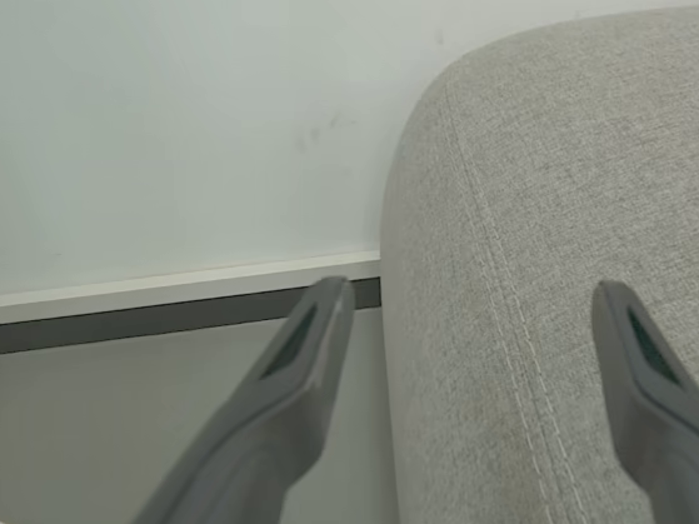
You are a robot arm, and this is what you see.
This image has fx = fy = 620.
Find the depth of the spot at pixel [650, 265]. Answer in centimetres. Reply in plain English.
Around 16.7 cm.

Find the depth of the spot at pixel [490, 25]. Answer in centimetres. Reply in plain English.
Around 46.6 cm.

Find the depth of the spot at pixel [357, 55]. Answer in centimetres. Reply in plain English.
Around 48.5 cm.

Find the depth of the spot at pixel [509, 156]. Answer in centimetres. Reply in plain English.
Around 24.0 cm.

Find the depth of the spot at pixel [261, 474]. Answer in centimetres. Reply in plain English.
Around 8.1 cm.

Find the depth of the spot at pixel [144, 282]. Answer in centimetres. Reply in plain English.
Around 62.7 cm.

Estimate the camera's range to the spot at pixel [156, 520]. Answer in centimetres. Reply in plain English.
Somewhere near 7.0 cm.

